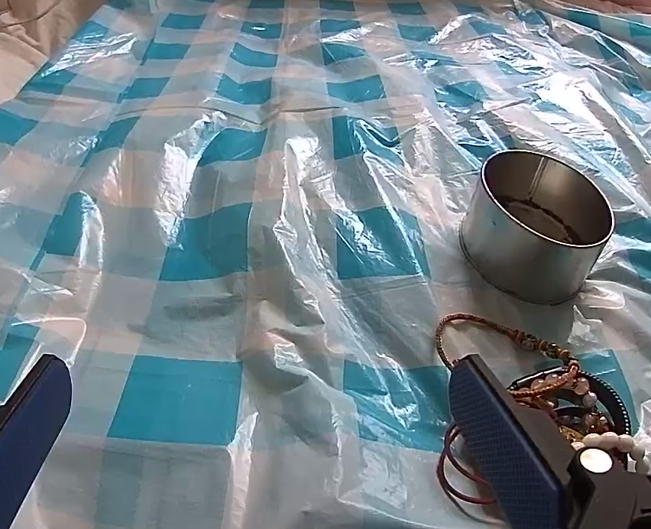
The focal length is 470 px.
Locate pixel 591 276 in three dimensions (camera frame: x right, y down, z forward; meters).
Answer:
(0.151, 0.009, 0.235)

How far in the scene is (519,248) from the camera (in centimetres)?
21.4

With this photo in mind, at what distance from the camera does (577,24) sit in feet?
1.729

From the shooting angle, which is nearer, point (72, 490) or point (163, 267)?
point (72, 490)

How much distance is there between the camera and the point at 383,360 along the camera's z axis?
208 millimetres

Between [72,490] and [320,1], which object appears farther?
[320,1]

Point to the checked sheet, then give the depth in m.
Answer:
[185,404], 0.183 m

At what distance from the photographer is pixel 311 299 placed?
22.1cm

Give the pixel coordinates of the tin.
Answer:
(536, 228)

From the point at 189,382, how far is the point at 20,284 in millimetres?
109

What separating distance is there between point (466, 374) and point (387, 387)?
86 mm

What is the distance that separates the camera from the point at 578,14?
1.740ft

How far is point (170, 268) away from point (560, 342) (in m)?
0.202

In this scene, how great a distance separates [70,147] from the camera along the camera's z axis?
296 mm

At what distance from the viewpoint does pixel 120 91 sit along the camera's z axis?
0.359m

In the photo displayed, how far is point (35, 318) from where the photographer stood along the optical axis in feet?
0.645

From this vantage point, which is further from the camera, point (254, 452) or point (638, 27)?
point (638, 27)

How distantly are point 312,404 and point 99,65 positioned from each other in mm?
393

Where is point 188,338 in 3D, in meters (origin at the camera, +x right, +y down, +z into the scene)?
(-0.063, 0.035, 0.212)
